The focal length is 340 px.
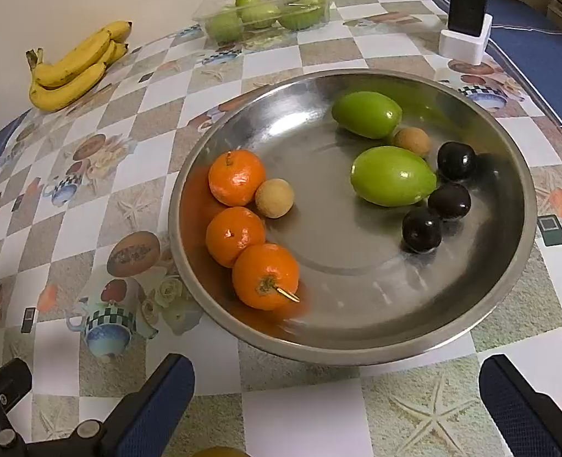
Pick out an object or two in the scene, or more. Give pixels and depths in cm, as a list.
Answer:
- steel bowl (523, 190): 16.3 cm
- small tan fruit (273, 197): 21.6 cm

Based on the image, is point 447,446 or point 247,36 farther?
point 247,36

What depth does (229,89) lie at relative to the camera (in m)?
0.338

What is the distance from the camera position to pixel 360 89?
0.262 meters

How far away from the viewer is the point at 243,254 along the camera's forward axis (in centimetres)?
18.7

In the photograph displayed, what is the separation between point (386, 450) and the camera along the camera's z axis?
0.134 m

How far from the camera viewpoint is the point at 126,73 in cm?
46.2

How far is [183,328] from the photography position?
0.666 ft

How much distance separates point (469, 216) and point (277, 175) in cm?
14.0

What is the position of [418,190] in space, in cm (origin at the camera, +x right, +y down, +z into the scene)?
(8.2, -2.5, 19.2)

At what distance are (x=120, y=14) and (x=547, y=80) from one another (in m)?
0.658

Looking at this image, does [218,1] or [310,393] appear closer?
[310,393]

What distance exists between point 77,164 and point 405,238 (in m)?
0.366

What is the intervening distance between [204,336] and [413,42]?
0.375 m

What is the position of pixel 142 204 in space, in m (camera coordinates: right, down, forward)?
(-0.121, -0.023, 0.276)

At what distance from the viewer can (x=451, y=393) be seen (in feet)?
0.469

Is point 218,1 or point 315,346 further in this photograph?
point 218,1

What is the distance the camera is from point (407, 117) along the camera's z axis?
0.250 meters
